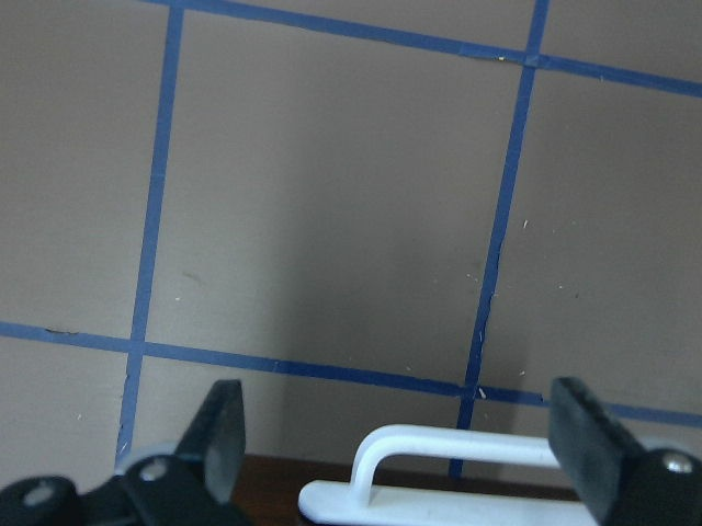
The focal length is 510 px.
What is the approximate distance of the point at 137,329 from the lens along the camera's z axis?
36.0 cm

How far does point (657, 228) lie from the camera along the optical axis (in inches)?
14.59

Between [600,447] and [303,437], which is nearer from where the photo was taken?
[600,447]

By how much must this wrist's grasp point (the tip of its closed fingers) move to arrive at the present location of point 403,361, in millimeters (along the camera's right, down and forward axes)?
(20, 33, 211)

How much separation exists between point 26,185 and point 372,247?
23.9 cm

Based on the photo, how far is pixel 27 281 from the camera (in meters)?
0.353

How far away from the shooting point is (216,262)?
35.8 centimetres

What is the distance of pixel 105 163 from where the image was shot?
1.144ft

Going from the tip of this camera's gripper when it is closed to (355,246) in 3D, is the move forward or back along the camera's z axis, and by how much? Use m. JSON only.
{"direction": "forward", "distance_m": 0.202}

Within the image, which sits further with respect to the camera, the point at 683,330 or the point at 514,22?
the point at 683,330

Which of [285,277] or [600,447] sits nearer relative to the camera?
[600,447]

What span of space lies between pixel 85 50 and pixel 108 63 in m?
0.017

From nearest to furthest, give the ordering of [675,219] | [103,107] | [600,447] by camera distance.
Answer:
[600,447], [103,107], [675,219]

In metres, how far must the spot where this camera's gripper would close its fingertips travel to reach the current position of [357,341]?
0.210

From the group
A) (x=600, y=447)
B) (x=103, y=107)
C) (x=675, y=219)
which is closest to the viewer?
(x=600, y=447)

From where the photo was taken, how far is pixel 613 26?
35.6 centimetres

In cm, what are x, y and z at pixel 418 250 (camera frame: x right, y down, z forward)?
(4.2, -0.8, 36.4)

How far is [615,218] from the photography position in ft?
1.209

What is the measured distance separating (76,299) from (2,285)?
5.1 centimetres

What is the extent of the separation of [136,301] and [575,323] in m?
0.314

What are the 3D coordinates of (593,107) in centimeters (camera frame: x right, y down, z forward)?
(16.5, -10.8, 36.1)

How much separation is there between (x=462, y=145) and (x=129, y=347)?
10.77 inches

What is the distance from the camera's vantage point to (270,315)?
0.363 m

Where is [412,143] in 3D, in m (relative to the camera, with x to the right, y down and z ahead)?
(0.037, -0.083, 0.357)

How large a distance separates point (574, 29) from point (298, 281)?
260 mm

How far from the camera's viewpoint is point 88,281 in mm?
355

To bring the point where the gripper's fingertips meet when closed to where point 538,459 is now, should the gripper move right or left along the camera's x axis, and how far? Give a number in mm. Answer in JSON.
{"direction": "right", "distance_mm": 64}
